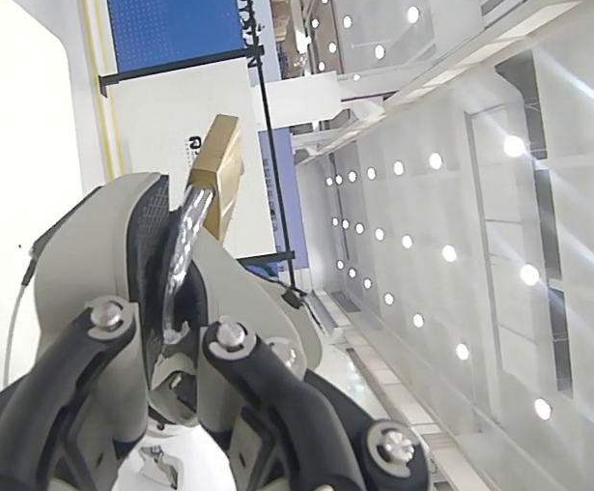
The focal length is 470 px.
Query: the depth at point (x=572, y=274), in centimetres? Tell me briefly.
Result: Point (x=572, y=274) sits 462 centimetres from the camera.
Query: the depth at point (x=236, y=404), in centimetres? Tell me briefly.
Result: Point (x=236, y=404) sits 9 centimetres from the camera.
Query: the depth at point (x=565, y=407), in centimetres? Tell me briefly.
Result: Point (x=565, y=407) sits 493 centimetres from the camera.
Query: the depth at point (x=415, y=205), in centimetres? Tell me briefly.
Result: Point (x=415, y=205) sits 618 centimetres from the camera.
